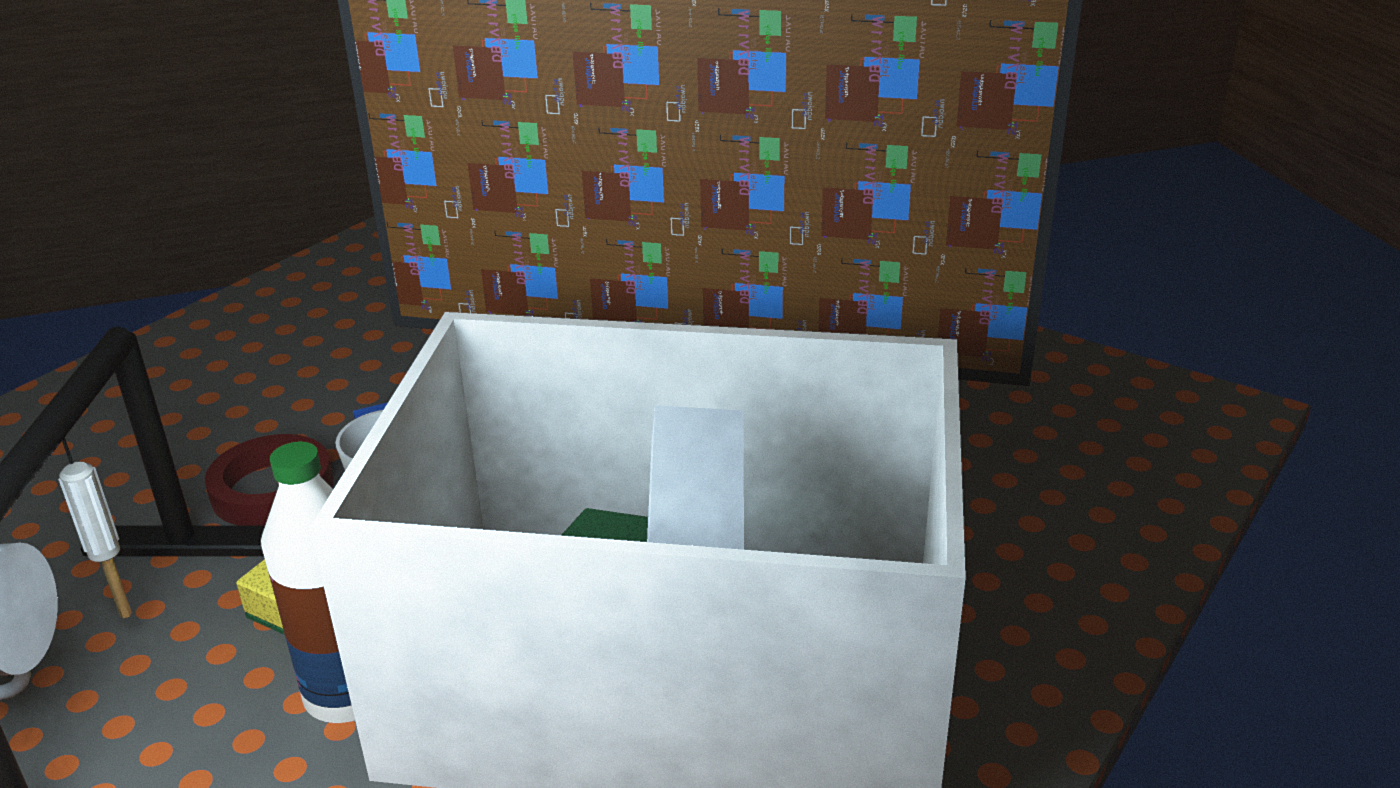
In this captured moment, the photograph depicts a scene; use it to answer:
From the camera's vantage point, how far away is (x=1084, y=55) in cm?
374.1

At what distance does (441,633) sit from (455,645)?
12 millimetres

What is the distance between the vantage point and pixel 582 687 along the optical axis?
810 mm

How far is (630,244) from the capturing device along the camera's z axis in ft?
3.461

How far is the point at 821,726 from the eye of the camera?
79.8cm

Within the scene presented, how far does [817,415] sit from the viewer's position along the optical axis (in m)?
0.976

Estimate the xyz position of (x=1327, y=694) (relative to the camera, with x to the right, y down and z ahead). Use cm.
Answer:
(101.1, 48.4, 210.5)

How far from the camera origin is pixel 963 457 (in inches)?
46.80

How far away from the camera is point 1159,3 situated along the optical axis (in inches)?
146.56

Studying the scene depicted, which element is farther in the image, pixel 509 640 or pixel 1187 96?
pixel 1187 96

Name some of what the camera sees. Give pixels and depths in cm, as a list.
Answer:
- monitor [720,162]: 99.9 cm

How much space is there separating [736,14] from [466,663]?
48.7 cm

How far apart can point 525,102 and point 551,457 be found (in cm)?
27.7

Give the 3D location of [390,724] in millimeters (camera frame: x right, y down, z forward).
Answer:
(-202, 216, 855)

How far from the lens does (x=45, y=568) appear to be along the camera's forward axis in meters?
0.881

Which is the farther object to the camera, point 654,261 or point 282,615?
point 654,261

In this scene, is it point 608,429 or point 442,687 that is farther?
point 608,429

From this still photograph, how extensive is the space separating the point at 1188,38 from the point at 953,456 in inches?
134.85
